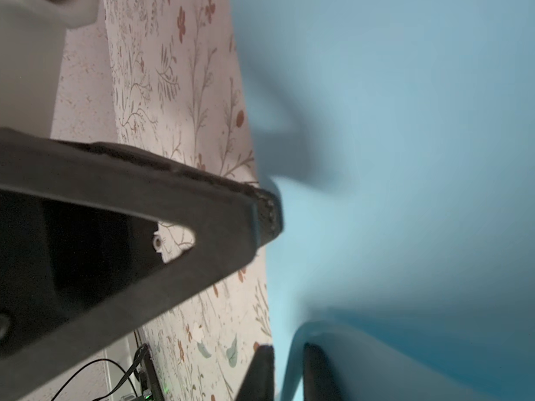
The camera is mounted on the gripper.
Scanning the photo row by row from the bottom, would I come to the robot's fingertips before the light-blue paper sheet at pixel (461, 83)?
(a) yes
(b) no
(a) yes
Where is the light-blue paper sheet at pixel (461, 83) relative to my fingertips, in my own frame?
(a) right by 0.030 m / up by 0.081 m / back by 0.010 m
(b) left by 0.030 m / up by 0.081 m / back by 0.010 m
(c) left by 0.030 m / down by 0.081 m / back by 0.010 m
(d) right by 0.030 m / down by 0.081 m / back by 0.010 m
(a) right by 0.030 m / up by 0.081 m / back by 0.010 m
